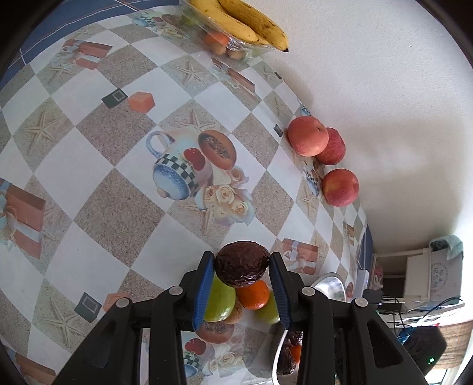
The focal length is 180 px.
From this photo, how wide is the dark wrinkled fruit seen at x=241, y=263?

33 millimetres.

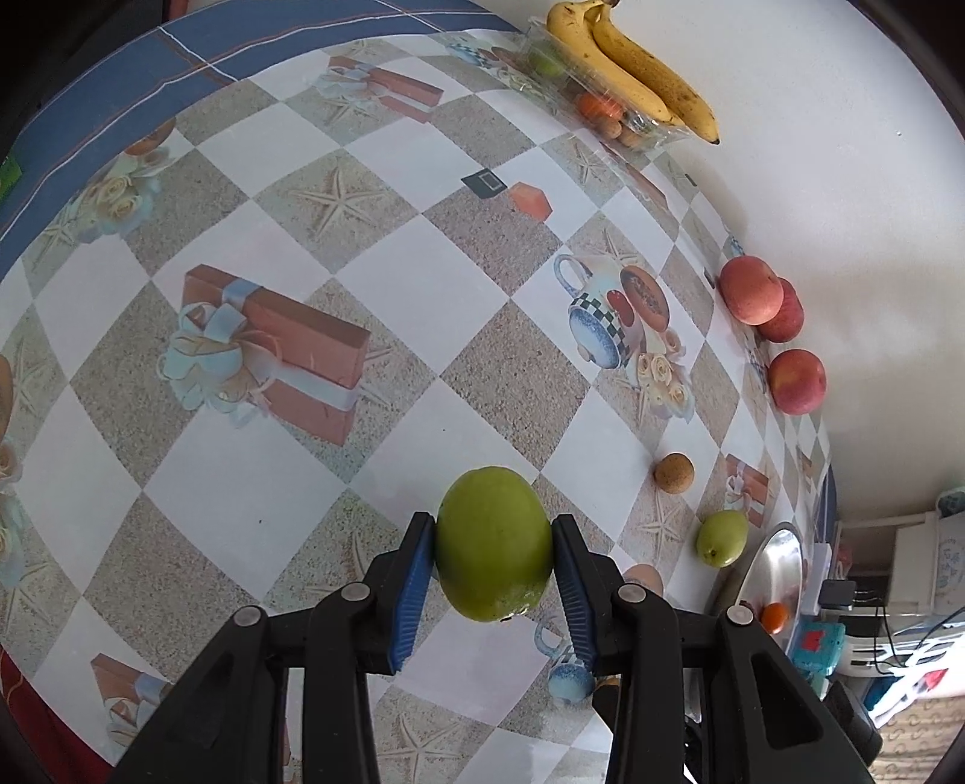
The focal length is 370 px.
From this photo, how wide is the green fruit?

34 millimetres.

